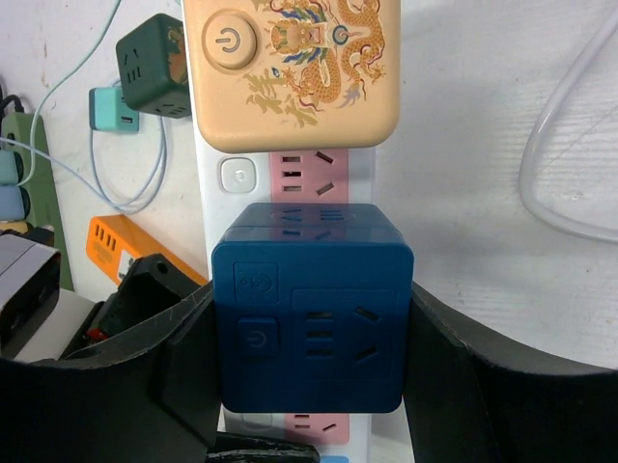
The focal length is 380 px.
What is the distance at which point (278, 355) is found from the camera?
0.114 m

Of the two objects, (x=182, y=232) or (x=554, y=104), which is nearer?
(x=554, y=104)

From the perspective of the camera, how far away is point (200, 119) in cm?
10.3

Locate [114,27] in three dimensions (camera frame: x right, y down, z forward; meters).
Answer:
(-0.206, -0.214, 0.381)

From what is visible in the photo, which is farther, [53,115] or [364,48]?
[53,115]

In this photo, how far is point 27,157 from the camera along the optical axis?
459 millimetres

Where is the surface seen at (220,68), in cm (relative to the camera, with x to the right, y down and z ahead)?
(-2.5, -4.4, 9.8)

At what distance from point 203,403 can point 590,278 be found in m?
0.194

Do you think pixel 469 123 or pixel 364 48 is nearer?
pixel 364 48

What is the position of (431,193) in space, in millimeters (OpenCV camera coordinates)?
(70, -27, 231)

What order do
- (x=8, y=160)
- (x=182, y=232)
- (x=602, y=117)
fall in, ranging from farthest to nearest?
1. (x=8, y=160)
2. (x=182, y=232)
3. (x=602, y=117)

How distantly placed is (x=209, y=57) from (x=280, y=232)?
2.02 inches

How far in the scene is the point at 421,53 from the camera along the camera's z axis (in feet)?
0.739

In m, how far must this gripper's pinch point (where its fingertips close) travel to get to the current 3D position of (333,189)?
0.039

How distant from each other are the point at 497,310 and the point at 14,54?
64.4 cm

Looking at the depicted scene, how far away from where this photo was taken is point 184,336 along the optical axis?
0.296 feet

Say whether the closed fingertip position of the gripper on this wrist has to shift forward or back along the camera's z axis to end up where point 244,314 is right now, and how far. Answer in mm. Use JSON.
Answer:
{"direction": "back", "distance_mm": 39}

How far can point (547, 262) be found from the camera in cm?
20.2

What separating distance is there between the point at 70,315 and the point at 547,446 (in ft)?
0.728

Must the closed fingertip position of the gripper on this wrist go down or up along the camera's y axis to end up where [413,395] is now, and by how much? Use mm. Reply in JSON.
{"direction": "down", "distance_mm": 29}

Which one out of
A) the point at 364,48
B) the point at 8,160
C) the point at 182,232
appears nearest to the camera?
the point at 364,48

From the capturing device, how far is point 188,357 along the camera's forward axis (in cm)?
9.4

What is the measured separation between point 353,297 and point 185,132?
0.941ft

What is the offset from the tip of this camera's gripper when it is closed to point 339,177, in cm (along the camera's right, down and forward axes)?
(1.1, -4.2, 0.5)

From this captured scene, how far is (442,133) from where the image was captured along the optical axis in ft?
0.734

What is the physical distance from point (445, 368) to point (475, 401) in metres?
0.016

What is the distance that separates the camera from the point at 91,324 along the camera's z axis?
205mm
